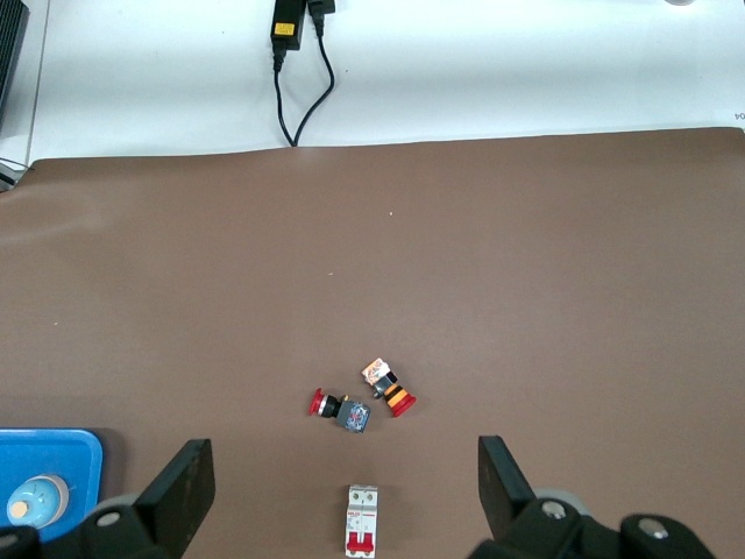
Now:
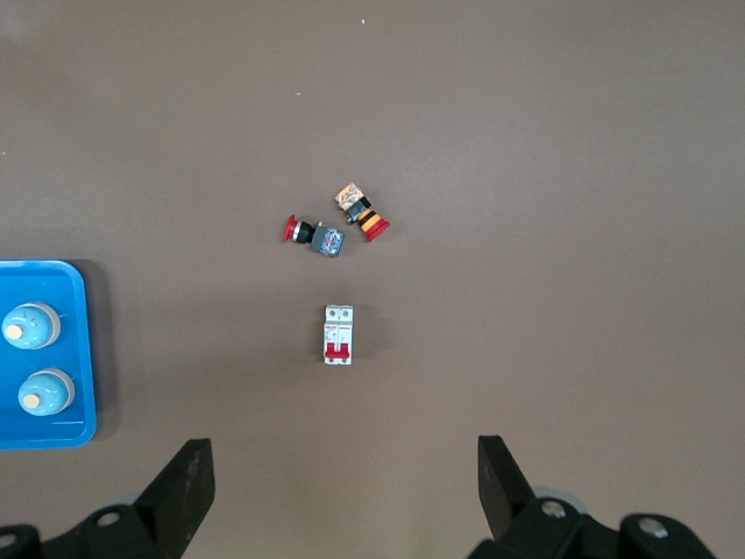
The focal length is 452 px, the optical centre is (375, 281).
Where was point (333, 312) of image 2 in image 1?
[357, 495]
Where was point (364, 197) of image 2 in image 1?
[391, 372]
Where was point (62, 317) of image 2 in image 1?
[72, 490]
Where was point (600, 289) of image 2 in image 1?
[643, 472]
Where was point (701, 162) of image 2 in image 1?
[726, 338]
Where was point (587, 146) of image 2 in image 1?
[608, 322]
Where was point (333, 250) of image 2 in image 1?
[358, 426]
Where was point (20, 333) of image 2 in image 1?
[25, 511]
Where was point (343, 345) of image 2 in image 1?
[367, 535]
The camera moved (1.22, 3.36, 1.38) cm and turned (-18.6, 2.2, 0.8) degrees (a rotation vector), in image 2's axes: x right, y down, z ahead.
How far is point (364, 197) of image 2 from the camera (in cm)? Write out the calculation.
Match in image 1: (391, 372)
Lens distortion: small
With the camera's turn undone = (391, 372) rotated by (18.6, -2.2, -0.8) degrees = (374, 224)
Shift in y = 224 − 197 = 27 px
Pixels from centre = 224 − 281 = -57 px
Depth = (focal length × move down − pixels from centre × move ahead) / shift = (452 × 3.36 − (-57) × 1.38) / 27 = (1518.72 − (-78.66)) / 27 = 1597.38 / 27 = 59.2 cm
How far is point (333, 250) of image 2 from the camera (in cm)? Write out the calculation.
Match in image 1: (358, 426)
Lens distortion: small
With the camera's turn undone = (358, 426) rotated by (18.6, -2.2, -0.8) degrees = (343, 275)
Shift in y = 275 − 250 = 25 px
Pixels from centre = 275 − 281 = -6 px
Depth = (focal length × move down − pixels from centre × move ahead) / shift = (452 × 3.36 − (-6) × 1.38) / 25 = (1518.72 − (-8.28)) / 25 = 1527 / 25 = 61.1 cm
